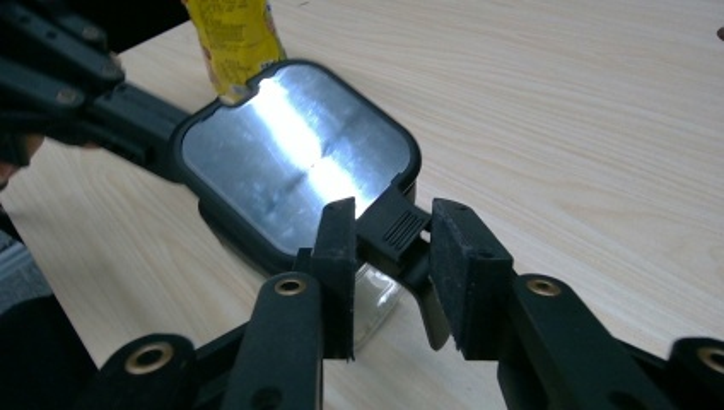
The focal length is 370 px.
Depth difference? point (183, 58) vs. point (161, 291).
by 0.188 meters
How far does point (564, 241) lie from the point of view of this shot?
Approximately 0.215 meters.
From the camera's point of view, how much farther is point (144, 175) than point (328, 190)?
It's 0.161 meters farther away.
how far is it point (161, 122) to point (531, 156)
They're about 0.232 meters apart.
